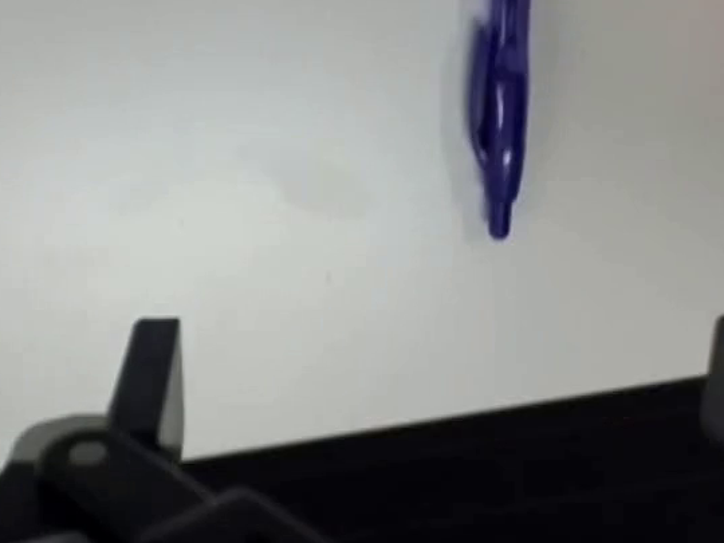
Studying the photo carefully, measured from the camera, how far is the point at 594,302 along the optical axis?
306 mm

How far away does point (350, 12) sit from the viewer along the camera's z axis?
0.244 m

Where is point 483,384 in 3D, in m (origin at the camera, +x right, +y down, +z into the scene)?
(0.037, 0.035, 0.312)

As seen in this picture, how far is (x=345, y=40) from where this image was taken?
0.811ft

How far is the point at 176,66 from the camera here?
24.0 centimetres

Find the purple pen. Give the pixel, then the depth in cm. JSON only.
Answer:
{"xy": [507, 12], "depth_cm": 24.6}

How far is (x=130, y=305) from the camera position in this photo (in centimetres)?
27.1

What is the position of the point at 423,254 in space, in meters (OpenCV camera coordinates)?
(0.017, -0.005, 0.284)

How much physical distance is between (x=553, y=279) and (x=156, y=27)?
0.138 m

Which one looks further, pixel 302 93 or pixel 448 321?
pixel 448 321

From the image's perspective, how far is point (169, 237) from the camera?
26.4cm

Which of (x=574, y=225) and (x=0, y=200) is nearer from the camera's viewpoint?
(x=0, y=200)

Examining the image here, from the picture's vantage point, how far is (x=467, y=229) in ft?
0.929

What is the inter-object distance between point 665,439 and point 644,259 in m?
0.076

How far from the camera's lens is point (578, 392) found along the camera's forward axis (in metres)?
0.322

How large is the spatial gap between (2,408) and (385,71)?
0.145 m

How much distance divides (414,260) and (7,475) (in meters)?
0.178
